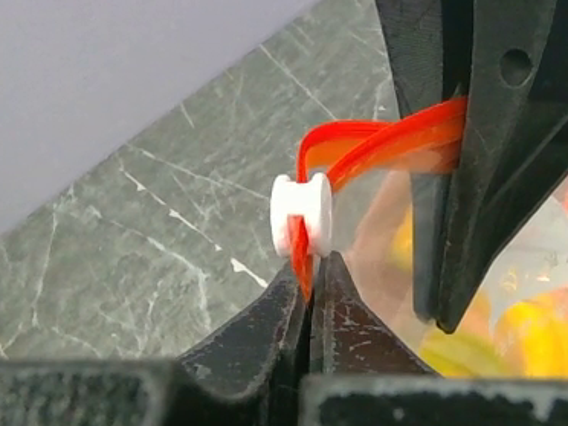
1. Tell me how far into the scene pixel [29, 75] sits, measured from the camera. Measure in inches.
Roughly 27.0 inches from the viewpoint.
2. Report the depth value at pixel [510, 0]. Measure in inches.
About 5.4 inches.
3. How far from the camera would you say pixel [397, 356] is in inches?
Close to 3.5 inches.
4. Tell me if pixel [113, 116] is farther away than pixel [315, 209].
yes
5. Find the distance between pixel [312, 71] and the camera. Measure in inches.
Pixel [312, 71] sits about 31.6 inches away.
